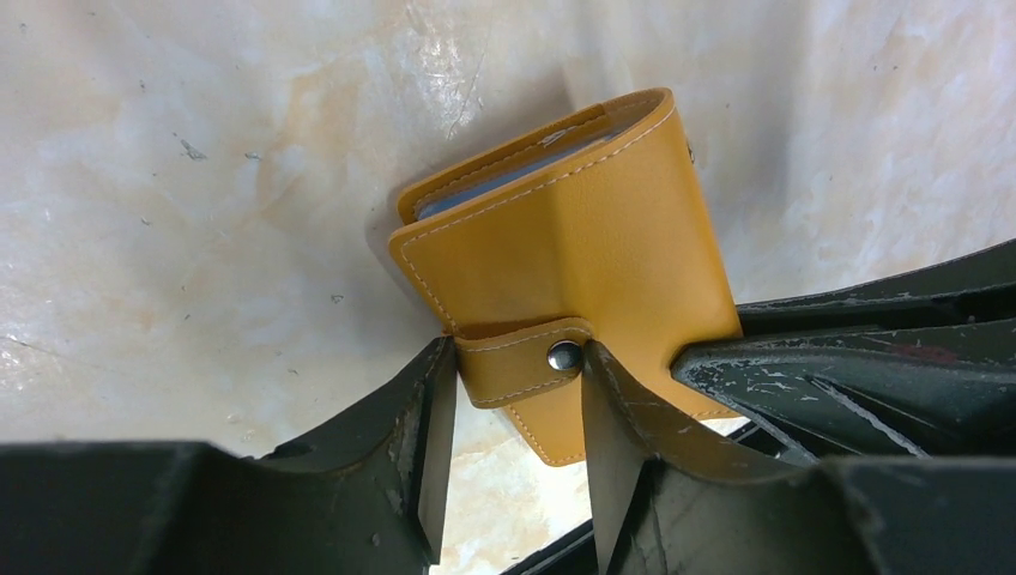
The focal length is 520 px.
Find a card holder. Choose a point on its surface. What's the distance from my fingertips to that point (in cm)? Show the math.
Where the fingertips would meet: at (516, 355), depth ≈ 14.9 cm
Card holder: at (555, 252), depth ≈ 12.4 cm
Ahead = object depth - fingertip depth = 12.4 - 14.9 = -2.5 cm
Right of the fingertips ≈ 0.9 cm
Down from the fingertips ≈ -2.8 cm
Total distance = √(ahead² + right² + down²) = √((-2.5)² + 0.9² + (-2.8)²) = 3.9 cm
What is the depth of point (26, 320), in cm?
10.6
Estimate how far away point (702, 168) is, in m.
0.175
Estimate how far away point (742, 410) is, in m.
0.152
